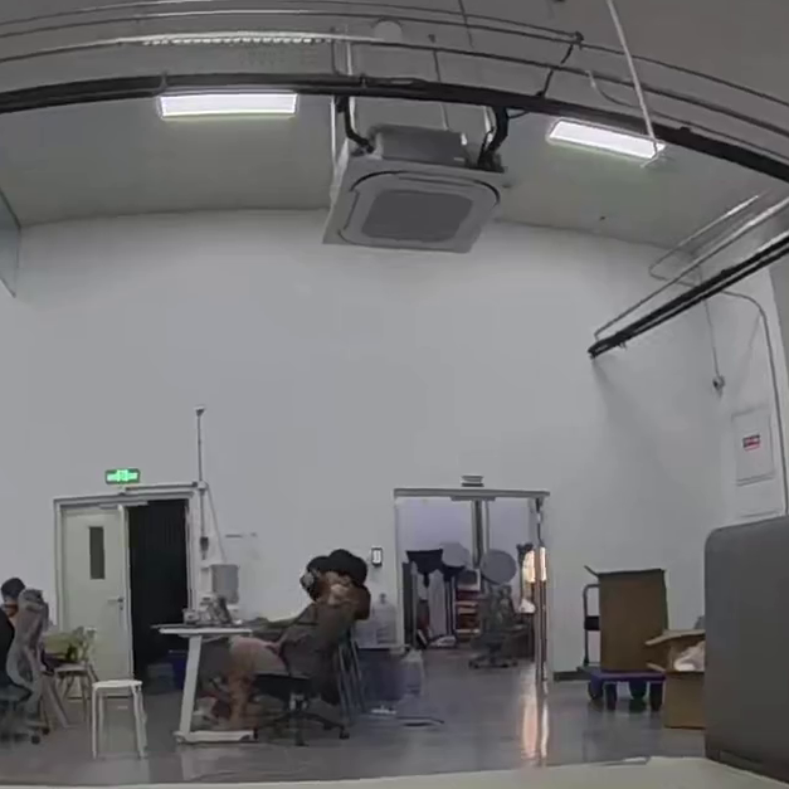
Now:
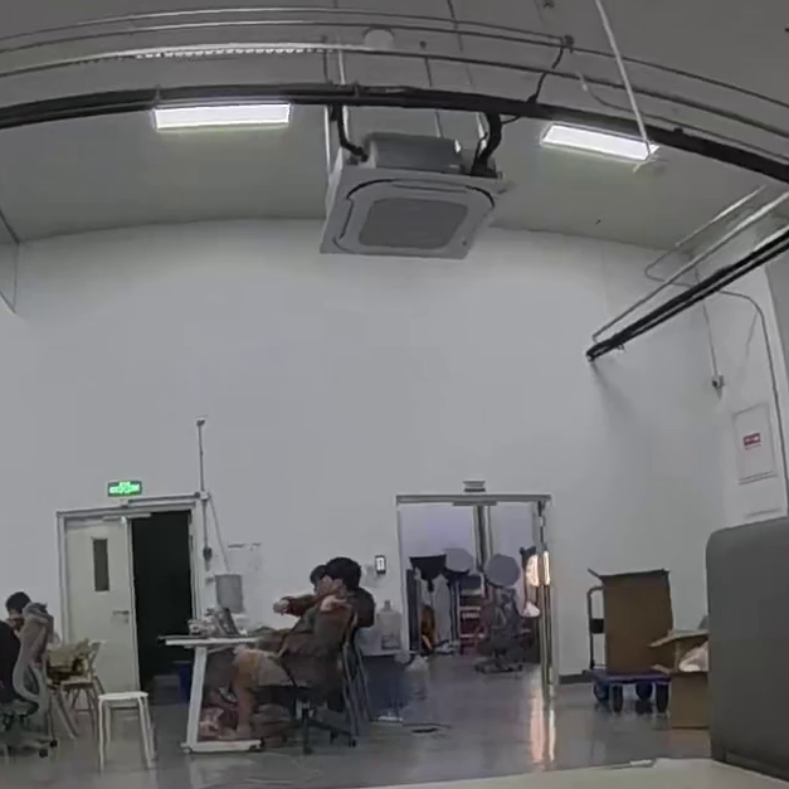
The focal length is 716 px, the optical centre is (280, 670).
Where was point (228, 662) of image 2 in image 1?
[223, 652]
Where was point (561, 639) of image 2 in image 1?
[556, 636]
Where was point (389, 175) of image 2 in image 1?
[395, 167]
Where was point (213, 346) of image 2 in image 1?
[214, 336]
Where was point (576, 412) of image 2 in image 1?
[576, 409]
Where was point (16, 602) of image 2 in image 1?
[11, 588]
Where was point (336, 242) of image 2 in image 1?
[339, 233]
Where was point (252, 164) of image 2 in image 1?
[257, 153]
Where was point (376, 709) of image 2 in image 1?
[370, 701]
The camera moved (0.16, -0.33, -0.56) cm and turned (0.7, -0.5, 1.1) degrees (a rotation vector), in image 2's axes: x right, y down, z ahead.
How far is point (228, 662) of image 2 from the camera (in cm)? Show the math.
Same point in image 1: (223, 652)
Lens distortion: small
Without the rotation = (223, 652) rotated by (-0.7, 0.5, -1.1) degrees = (229, 662)
Shift in x = 229 − 228 = 1 px, too small to triangulate
Depth ≈ 464.5 cm
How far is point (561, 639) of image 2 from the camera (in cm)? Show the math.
Same point in image 1: (556, 636)
Lens distortion: too large to triangulate
Depth ≈ 746.7 cm
